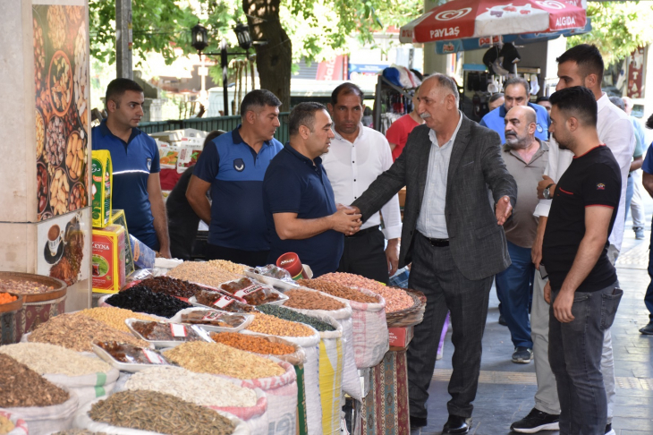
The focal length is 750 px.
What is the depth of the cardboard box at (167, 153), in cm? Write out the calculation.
Endpoints: (156, 138), (162, 168)
Real size ≈ 33.1 cm
Apparent size = √((162 − 156)² + (168 − 138)²) = 31 px
Depth = focal length × real size / apparent size = 750 × 33.1 / 31 = 800.8 cm
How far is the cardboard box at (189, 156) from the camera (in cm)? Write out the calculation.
Endpoints: (191, 137), (181, 172)
Real size ≈ 39.8 cm
Apparent size = √((191 − 181)² + (172 − 137)²) = 36 px
Depth = focal length × real size / apparent size = 750 × 39.8 / 36 = 829.2 cm
